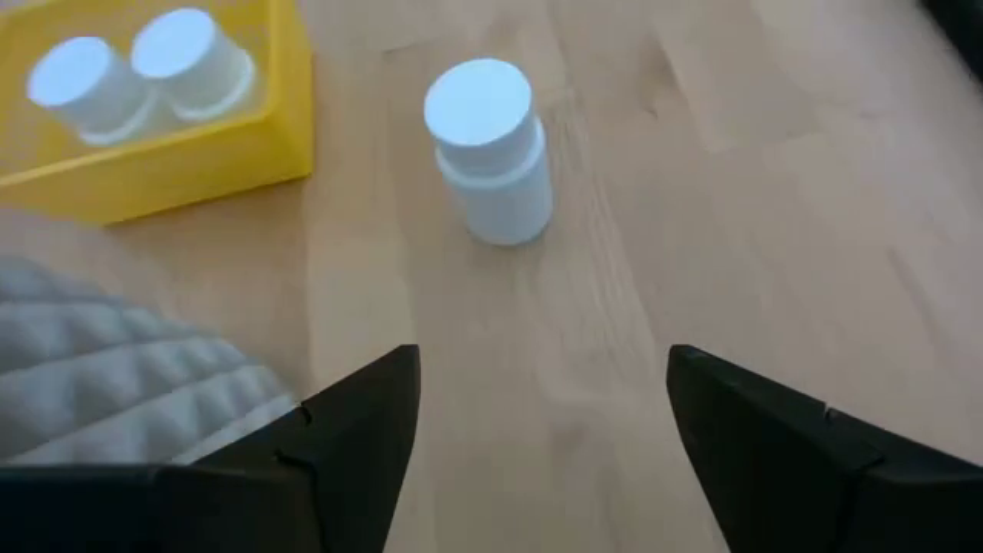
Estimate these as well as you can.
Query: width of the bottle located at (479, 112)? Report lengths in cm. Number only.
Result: 3.8
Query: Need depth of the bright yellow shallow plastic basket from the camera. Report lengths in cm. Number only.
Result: 21.5
